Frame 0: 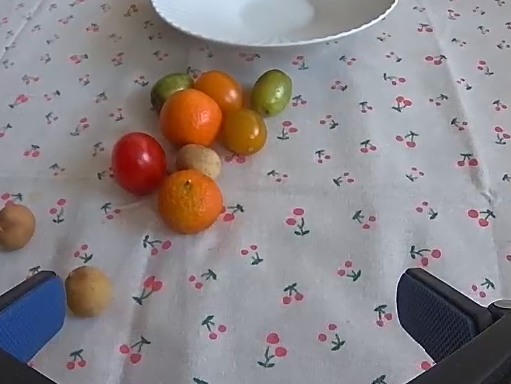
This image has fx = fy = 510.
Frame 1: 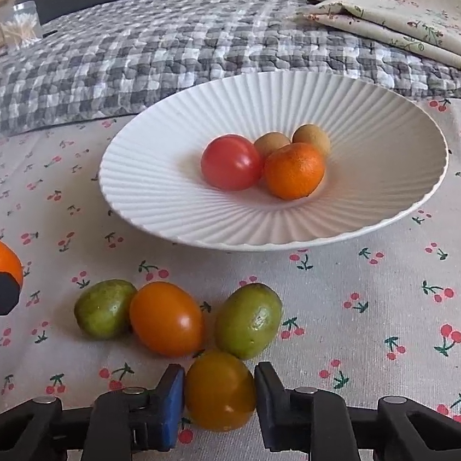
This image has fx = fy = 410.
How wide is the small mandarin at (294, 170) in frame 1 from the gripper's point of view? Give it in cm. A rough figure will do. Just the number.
4
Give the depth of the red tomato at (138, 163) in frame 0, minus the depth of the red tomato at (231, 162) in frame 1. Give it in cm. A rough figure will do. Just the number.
6
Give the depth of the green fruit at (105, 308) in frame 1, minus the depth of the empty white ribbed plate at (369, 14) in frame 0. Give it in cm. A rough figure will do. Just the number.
-20
